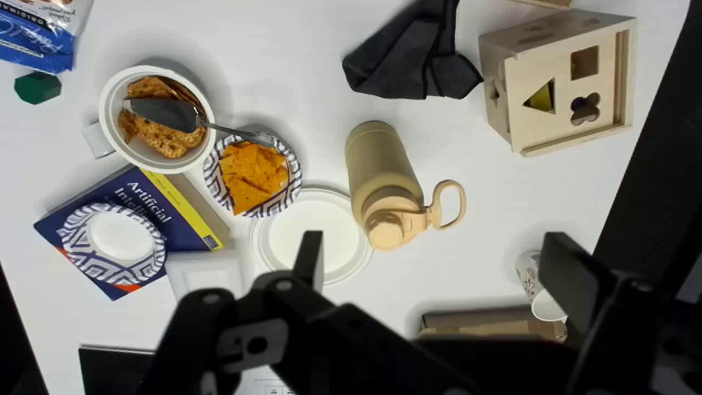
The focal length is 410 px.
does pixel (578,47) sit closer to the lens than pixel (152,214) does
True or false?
True.
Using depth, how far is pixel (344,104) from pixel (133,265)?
0.442 metres.
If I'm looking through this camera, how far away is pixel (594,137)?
0.534 metres.
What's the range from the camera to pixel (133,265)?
0.683 metres.
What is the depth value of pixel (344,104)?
0.630 metres.
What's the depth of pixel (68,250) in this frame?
0.641 metres.
